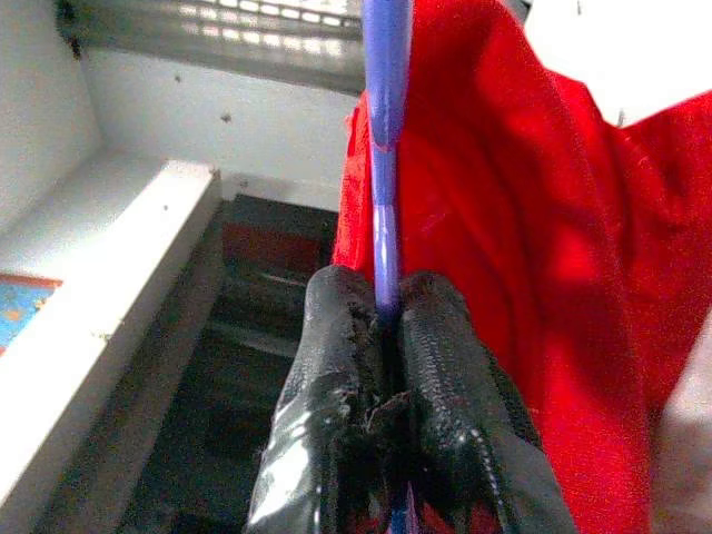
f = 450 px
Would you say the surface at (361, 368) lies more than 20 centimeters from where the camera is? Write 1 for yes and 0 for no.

0

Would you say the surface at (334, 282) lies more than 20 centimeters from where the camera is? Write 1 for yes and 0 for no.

0

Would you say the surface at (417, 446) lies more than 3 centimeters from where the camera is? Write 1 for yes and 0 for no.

1

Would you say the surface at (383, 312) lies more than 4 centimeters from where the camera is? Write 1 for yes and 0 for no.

1

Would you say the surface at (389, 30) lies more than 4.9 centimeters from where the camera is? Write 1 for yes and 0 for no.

1

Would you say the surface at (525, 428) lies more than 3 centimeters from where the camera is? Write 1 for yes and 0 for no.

1

